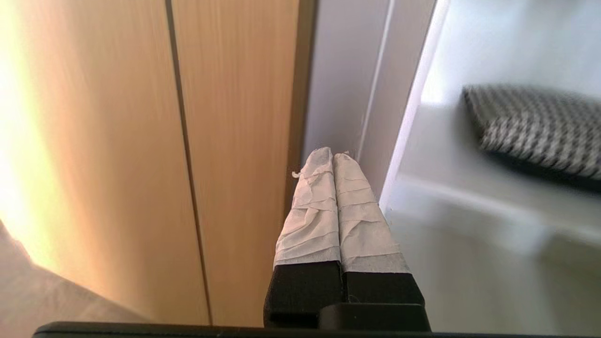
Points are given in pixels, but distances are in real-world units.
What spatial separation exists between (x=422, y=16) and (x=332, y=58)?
0.132m

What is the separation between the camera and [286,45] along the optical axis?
1.225 feet

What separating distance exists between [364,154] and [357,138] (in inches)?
1.26

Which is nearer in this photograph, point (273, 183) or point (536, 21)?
point (273, 183)

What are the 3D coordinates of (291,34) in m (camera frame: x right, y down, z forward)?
(-0.012, -0.167, 0.363)

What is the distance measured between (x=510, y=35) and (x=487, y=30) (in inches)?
2.14

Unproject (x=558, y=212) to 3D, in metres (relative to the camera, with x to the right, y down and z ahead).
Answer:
(0.480, 0.072, 0.566)

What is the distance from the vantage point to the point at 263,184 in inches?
20.18

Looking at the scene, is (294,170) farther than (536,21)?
No

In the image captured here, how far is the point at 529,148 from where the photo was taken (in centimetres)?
58.3

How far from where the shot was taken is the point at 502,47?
2.506ft

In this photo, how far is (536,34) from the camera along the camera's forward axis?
722mm

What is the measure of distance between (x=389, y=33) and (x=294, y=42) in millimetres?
138

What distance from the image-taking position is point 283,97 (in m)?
0.413

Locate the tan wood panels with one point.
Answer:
[141, 141]

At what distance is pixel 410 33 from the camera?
0.402 m

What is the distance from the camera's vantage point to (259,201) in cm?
53.9
